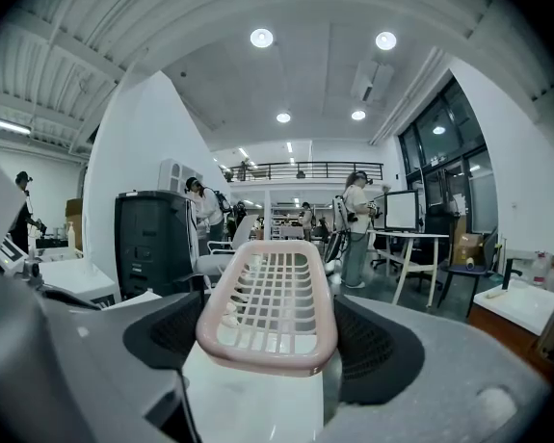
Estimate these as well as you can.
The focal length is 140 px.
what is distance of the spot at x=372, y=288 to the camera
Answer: Around 1557 mm
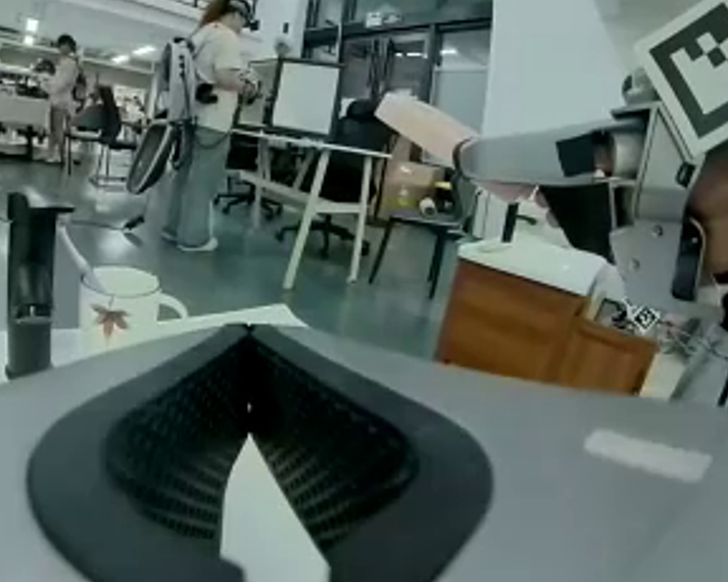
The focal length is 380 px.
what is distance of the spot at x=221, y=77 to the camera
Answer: Around 1565 mm
